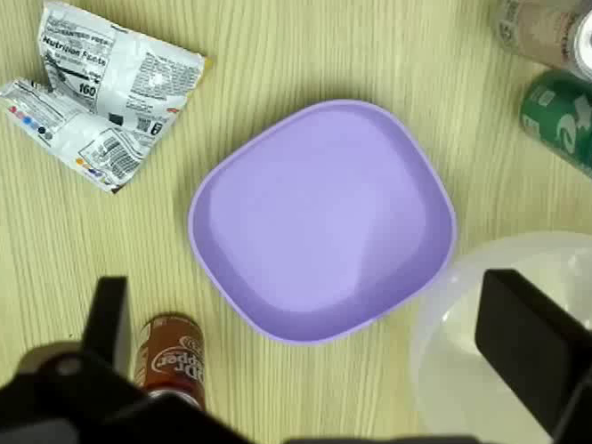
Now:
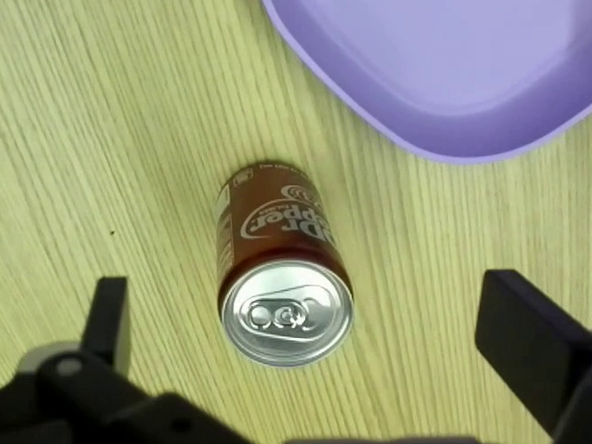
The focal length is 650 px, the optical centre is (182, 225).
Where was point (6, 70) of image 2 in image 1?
[29, 231]
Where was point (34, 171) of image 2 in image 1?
[30, 290]
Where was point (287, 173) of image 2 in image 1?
[186, 326]
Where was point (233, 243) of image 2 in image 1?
[146, 370]
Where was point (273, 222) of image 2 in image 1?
[170, 363]
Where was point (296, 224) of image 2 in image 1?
[182, 367]
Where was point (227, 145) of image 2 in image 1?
[154, 299]
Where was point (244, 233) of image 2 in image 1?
[153, 366]
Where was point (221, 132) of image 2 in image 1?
[152, 291]
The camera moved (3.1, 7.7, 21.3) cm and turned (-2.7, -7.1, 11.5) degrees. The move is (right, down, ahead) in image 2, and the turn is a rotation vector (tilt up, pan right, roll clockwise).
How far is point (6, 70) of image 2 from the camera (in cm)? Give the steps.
Same point in image 1: (29, 231)
Lens distortion: small
With the camera's turn undone = (29, 231) rotated by (2.7, 7.1, -11.5) degrees = (113, 223)
Disparity in y = 223 - 70 = 153 px
Pixels from centre = 223 - 225 = -2 px
Depth = (focal length · move down - pixels from centre · move ahead) / disparity = (650 · 7.7 - (-2) · 21.3) / 153 = (5005 - (-42.6)) / 153 = 5047.6 / 153 = 33.0 cm
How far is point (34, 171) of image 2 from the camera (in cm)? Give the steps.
Same point in image 1: (30, 290)
Lens distortion: small
With the camera's turn undone = (30, 290) rotated by (2.7, 7.1, -11.5) degrees = (125, 279)
Disparity in y = 279 - 171 = 108 px
Pixels from centre = 279 - 225 = 54 px
Depth = (focal length · move down - pixels from centre · move ahead) / disparity = (650 · 7.7 - 54 · 21.3) / 108 = (5005 - 1150.2) / 108 = 3854.8 / 108 = 35.7 cm
